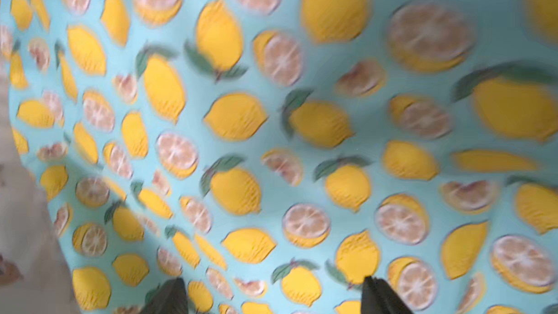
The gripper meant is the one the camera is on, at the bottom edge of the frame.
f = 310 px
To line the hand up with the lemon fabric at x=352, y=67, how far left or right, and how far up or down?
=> right: 3.2 centimetres and up: 5.5 centimetres
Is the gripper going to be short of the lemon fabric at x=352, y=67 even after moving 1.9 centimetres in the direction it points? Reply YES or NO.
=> YES
